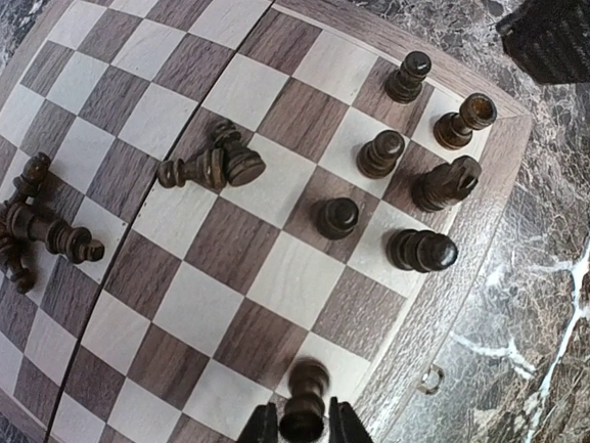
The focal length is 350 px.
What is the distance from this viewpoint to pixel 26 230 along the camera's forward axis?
127mm

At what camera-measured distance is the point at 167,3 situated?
0.152 meters

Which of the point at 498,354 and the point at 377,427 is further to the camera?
the point at 498,354

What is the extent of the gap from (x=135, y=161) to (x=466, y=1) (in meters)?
0.219

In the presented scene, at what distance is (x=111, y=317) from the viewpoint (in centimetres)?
13.7

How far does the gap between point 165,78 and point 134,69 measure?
0.019 metres

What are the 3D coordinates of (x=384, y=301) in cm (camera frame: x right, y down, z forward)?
(3.7, 3.3, 13.8)

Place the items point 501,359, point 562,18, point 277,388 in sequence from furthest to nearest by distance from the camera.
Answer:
point 501,359
point 277,388
point 562,18

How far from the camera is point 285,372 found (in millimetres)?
136

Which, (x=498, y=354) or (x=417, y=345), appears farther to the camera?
(x=498, y=354)

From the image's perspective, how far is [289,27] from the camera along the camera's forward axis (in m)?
0.149

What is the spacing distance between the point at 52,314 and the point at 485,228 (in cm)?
20.6

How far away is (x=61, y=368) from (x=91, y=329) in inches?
1.20

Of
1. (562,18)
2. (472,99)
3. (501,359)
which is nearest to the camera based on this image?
(562,18)

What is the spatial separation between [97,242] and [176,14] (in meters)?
0.118

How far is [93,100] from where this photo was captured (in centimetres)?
14.7

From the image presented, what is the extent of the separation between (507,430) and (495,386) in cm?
3.5

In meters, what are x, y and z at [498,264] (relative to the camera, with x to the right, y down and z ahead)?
(0.108, 0.022, 0.164)

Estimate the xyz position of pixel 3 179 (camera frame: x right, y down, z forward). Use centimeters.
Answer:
(-15.9, -2.4, 14.5)

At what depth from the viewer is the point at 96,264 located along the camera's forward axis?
0.140 meters

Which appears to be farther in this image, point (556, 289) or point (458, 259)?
point (556, 289)

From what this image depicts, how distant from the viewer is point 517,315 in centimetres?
16.1

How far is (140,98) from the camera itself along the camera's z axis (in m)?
0.147
